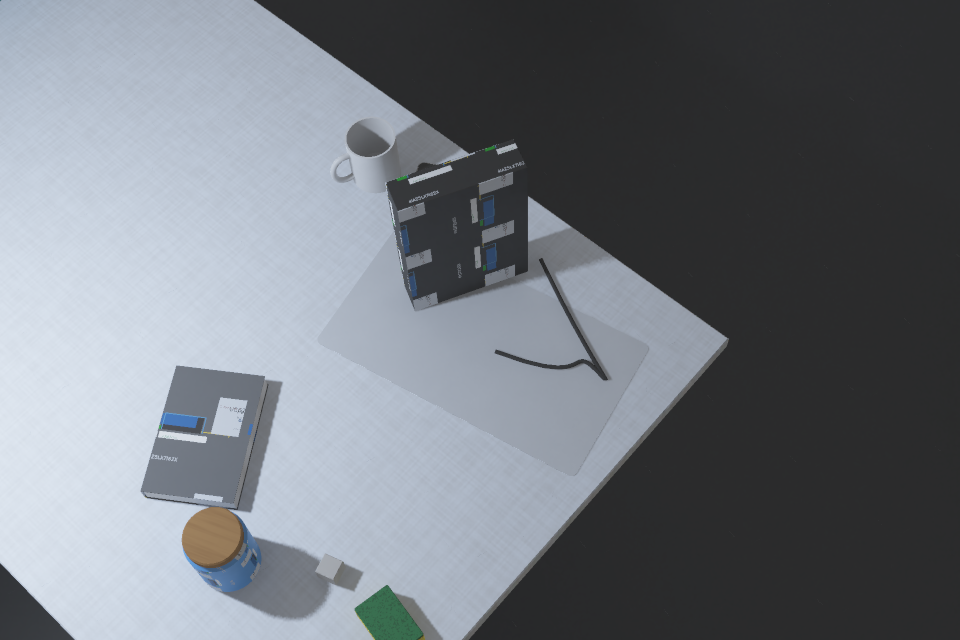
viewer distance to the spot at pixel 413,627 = 1.69 m
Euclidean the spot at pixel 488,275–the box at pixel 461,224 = 0.17 m
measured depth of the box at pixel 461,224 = 1.78 m
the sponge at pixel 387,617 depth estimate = 1.69 m
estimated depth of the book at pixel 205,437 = 1.83 m
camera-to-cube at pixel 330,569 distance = 1.73 m
